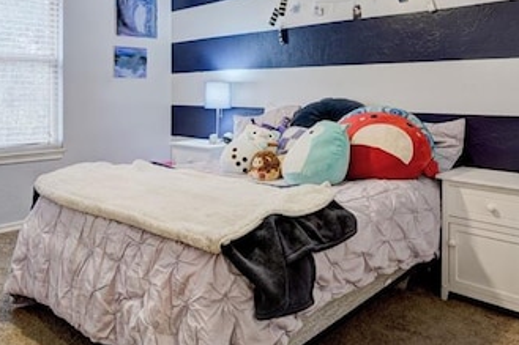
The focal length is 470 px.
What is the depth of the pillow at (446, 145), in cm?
269.7
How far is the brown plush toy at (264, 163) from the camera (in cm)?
260.9
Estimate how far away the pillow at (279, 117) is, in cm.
352.0
